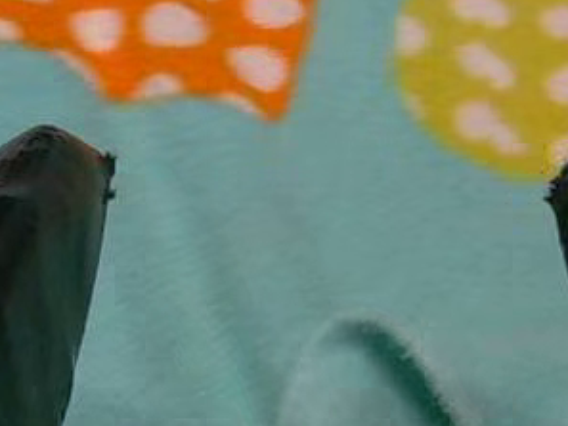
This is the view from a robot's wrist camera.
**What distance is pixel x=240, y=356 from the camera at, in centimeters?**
17.5 cm.

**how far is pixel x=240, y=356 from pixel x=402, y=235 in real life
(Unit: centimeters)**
5.4 cm.

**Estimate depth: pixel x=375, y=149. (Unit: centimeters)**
21.7 cm.

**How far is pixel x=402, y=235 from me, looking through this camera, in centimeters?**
20.1 cm.

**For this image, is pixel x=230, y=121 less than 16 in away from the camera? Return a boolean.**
True

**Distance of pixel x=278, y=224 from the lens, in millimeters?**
197 mm.

